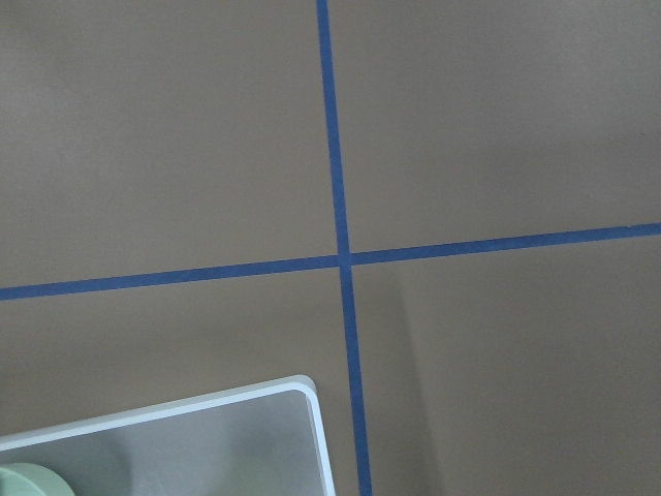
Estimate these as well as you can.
(1) Report the depth value at the point at (322, 99).
Solution: 0.41 meters
(2) Report the point-to-point distance between the point at (322, 99) and the point at (10, 427).
Solution: 0.37 meters
(3) Camera distance of the point at (211, 51)?
Solution: 0.42 meters
(4) How distant is the point at (457, 96) from the point at (575, 193)?
Solution: 0.13 meters
(5) How far into the scene is the point at (10, 427), counting from the camera?
Solution: 0.39 meters
(6) Find the distance between the point at (211, 51) and the point at (11, 177).
Solution: 0.20 meters
